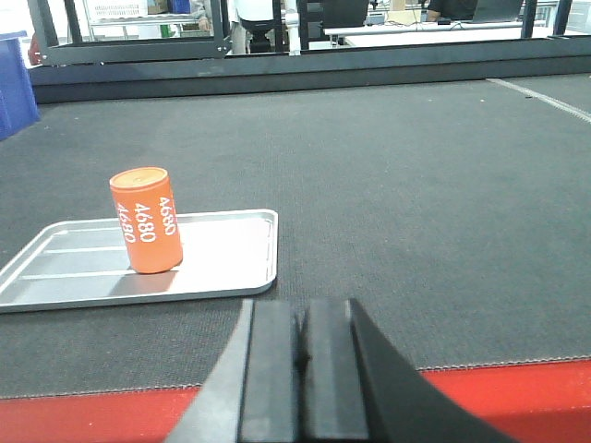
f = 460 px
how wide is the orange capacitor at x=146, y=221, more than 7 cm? no
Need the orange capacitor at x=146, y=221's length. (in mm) Probably 92 mm.
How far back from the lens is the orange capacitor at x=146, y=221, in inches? Roughly 14.8 in from the viewpoint.
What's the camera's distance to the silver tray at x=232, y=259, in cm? Estimated at 41.0 cm.
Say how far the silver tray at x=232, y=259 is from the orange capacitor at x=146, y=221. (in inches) My estimate is 3.2 in.
